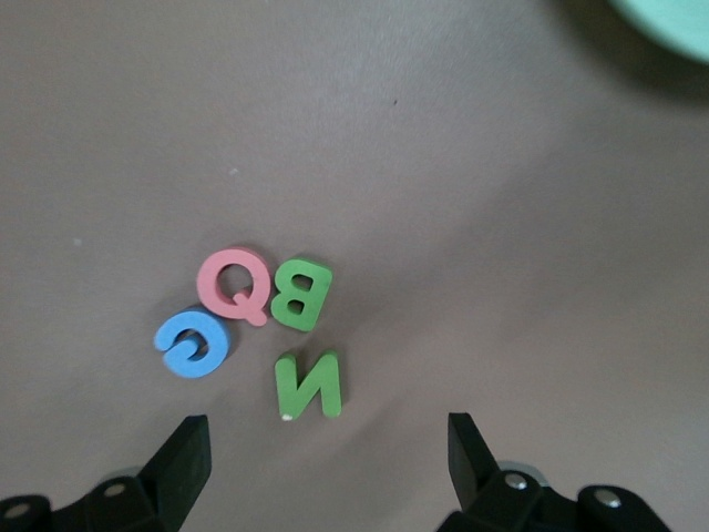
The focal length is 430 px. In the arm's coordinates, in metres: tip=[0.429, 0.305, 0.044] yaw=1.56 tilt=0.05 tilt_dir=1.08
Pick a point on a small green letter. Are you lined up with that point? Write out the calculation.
Small green letter: at (324, 377)
Going straight down, the gripper lands at: (329, 381)
Error right in the picture ≈ -0.002 m
Error up in the picture ≈ 0.002 m
Picture right, in the arm's axes = (cos(yaw), sin(yaw)) = (cos(1.56), sin(1.56)) = (0.011, 1.000)
Picture up, in the arm's axes = (-sin(yaw), cos(yaw)) = (-1.000, 0.011)
Move = error right × picture right + error up × picture up = -0.002 × (0.011, 1.000) + 0.002 × (-1.000, 0.011) = (-0.002, -0.002) m
New position = tip + move = (0.429, 0.305) + (-0.002, -0.002) = (0.427, 0.303) m
Length of the move = √((-0.002)² + (-0.002)²) = 0.003 m
Lined up (within 0.02 m)? 0.003 < 0.02, so yes
